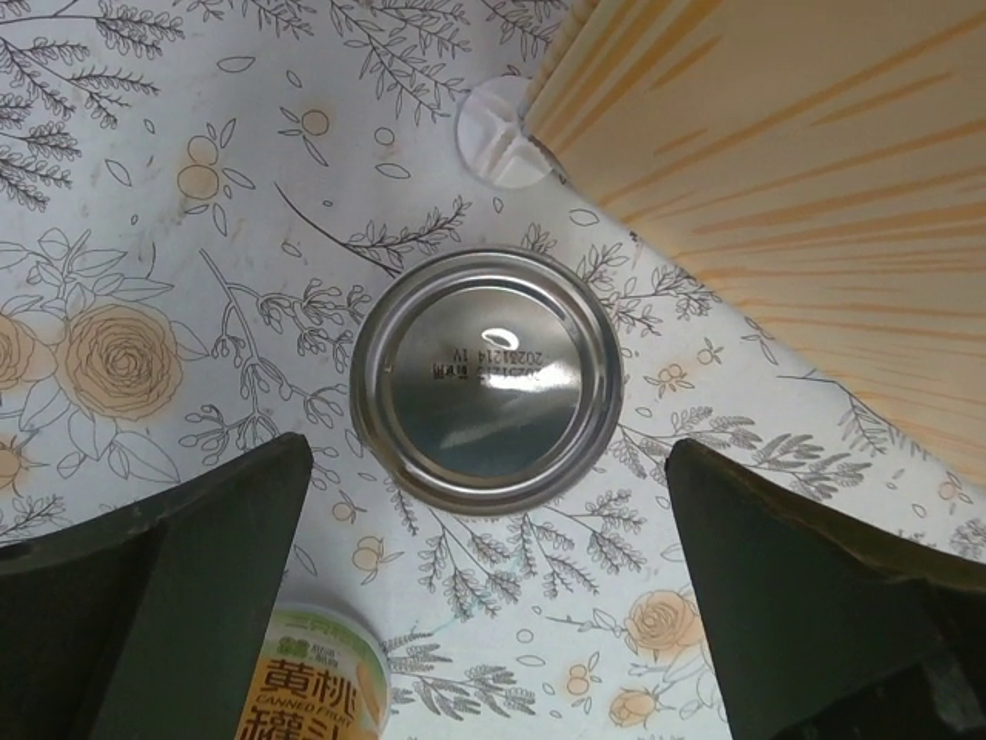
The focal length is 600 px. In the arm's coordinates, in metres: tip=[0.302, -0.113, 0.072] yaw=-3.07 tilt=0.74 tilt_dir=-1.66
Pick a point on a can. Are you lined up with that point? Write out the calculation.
Can: at (487, 373)
Where the gripper would land if lowered straight down: (481, 452)
Gap right in the picture ~ 0.000 m
Gap up in the picture ~ 0.021 m
Picture right, in the arm's axes = (cos(yaw), sin(yaw)) = (cos(-3.07), sin(-3.07)) = (-0.997, -0.072)
Picture up, in the arm's axes = (-sin(yaw), cos(yaw)) = (0.072, -0.997)
Move = gap right * picture right + gap up * picture up = 0.000 * (-0.997, -0.072) + 0.021 * (0.072, -0.997) = (0.002, -0.021) m
Goal = tip + move = (0.302, -0.113) + (0.002, -0.021) = (0.304, -0.134) m
Distance to move = sqrt(0.002**2 + (-0.021)**2) = 0.021 m
Lined up (within 0.02 m)? 0.021 >= 0.02, so no
